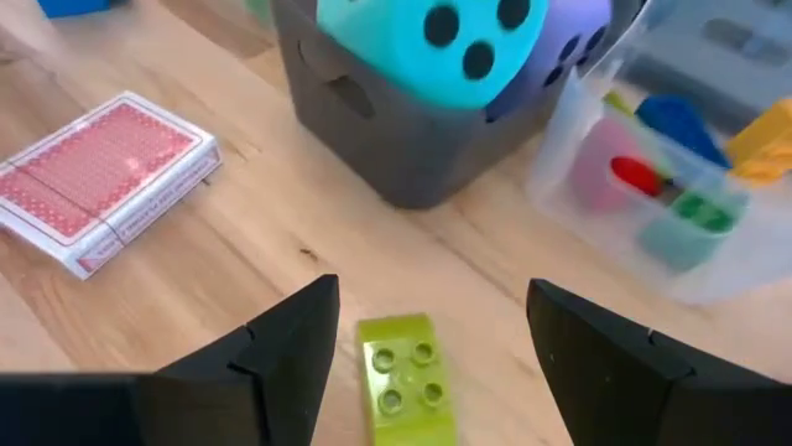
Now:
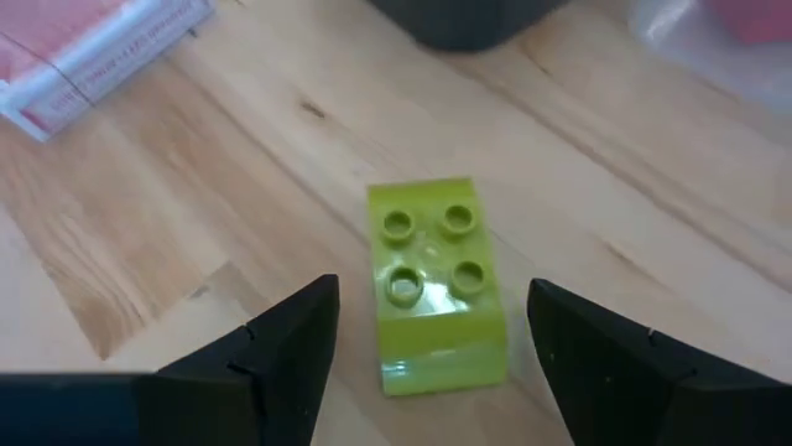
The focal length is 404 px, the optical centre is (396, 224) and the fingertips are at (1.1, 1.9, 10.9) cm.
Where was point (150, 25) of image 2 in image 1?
[178, 183]
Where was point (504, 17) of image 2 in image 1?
[443, 181]
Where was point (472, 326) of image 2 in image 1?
[435, 430]
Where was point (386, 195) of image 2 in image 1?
[373, 330]
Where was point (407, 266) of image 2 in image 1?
[393, 388]
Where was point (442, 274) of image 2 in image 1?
[416, 393]
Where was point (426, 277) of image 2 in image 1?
[406, 396]
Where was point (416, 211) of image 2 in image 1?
[397, 348]
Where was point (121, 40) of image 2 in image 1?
[157, 196]
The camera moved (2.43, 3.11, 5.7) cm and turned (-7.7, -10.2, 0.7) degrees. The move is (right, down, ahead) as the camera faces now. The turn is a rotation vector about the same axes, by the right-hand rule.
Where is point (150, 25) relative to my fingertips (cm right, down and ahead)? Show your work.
In image 1: (178, 183)
Lens distortion: small
Without the rotation = (178, 183) rotated by (7.7, 10.2, -0.7) degrees = (259, 134)
Shift in x = 259 - 150 = 109 px
Pixels from centre = 259 - 396 = -137 px
Depth = (focal length * move right - pixels from centre * move ahead) / shift = (404 * 2.43 - (-137) * 5.7) / 109 = (981.72 - (-780.9)) / 109 = 1762.62 / 109 = 16.2 cm
Right of the camera = (x - centre x) * depth / focal length = (150 - 396) * 16.2 / 404 = -9.9 cm
Down from the camera = (y - centre y) * depth / focal length = (25 - 224) * 16.2 / 404 = -8.0 cm
Offset = (right, down, depth) - fingertips = (-9.9, -8.0, 16.2) - (1.1, 1.9, 10.9) = (-11.0, -9.9, 5.3) cm
Would the fingertips close on that exact spot? no
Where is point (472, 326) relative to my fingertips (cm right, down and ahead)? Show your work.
In image 1: (435, 430)
Lens distortion: small
Without the rotation = (435, 430) rotated by (7.7, 10.2, -0.7) degrees = (507, 370)
Shift in y = 370 - 326 = 44 px
Pixels from centre = 370 - 224 = 146 px
Depth = (focal length * move down - pixels from centre * move ahead) / shift = (404 * 3.11 - 146 * 5.7) / 44 = (1256.44 - 832.2) / 44 = 424.24 / 44 = 9.6 cm
Right of the camera = (x - centre x) * depth / focal length = (472 - 396) * 9.6 / 404 = 1.8 cm
Down from the camera = (y - centre y) * depth / focal length = (326 - 224) * 9.6 / 404 = 2.4 cm
Offset = (right, down, depth) - fingertips = (1.8, 2.4, 9.6) - (1.1, 1.9, 10.9) = (0.7, 0.5, -1.3) cm
Would the fingertips close on that exact spot? yes
